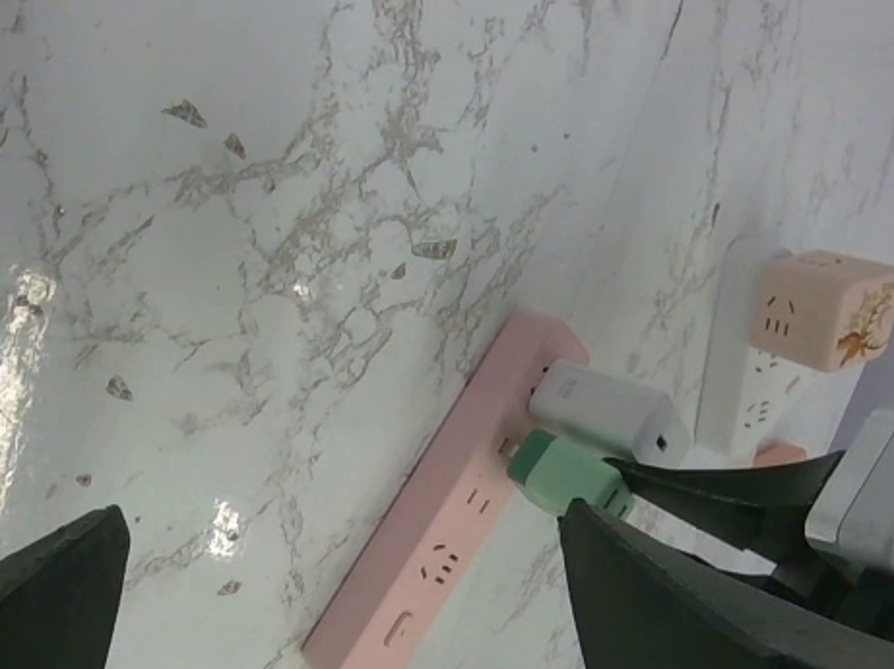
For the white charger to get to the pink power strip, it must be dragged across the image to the left.
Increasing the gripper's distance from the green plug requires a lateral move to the left.
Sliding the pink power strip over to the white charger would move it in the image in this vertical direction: up.
